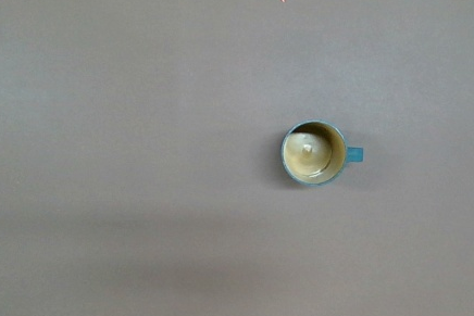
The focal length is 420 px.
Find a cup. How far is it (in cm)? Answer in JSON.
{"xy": [315, 152], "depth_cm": 61.0}
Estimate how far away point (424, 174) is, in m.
0.62
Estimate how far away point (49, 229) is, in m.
0.61
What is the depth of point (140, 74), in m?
0.59
